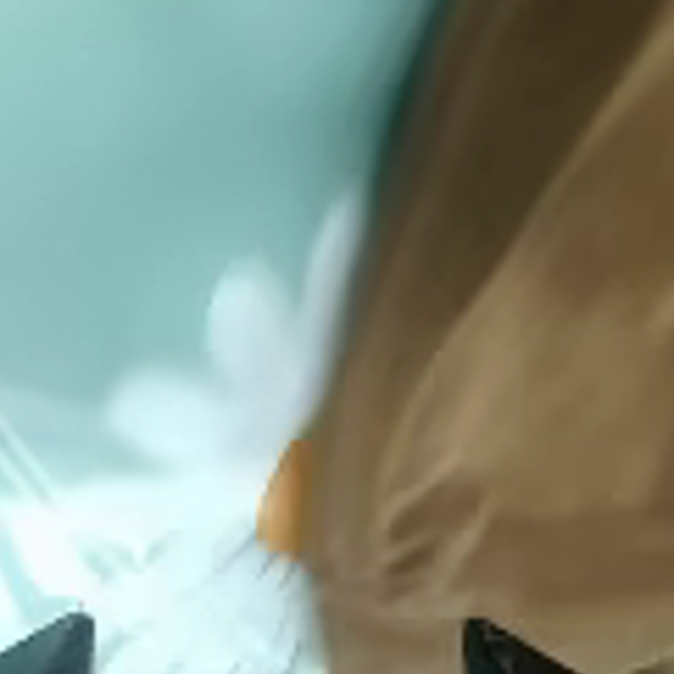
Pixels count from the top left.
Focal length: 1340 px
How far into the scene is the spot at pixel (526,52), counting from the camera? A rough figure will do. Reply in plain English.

Around 21 centimetres.

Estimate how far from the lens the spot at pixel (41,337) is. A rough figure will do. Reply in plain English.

It's about 18 centimetres away.

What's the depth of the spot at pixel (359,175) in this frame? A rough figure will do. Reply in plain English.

I'd estimate 20 centimetres.

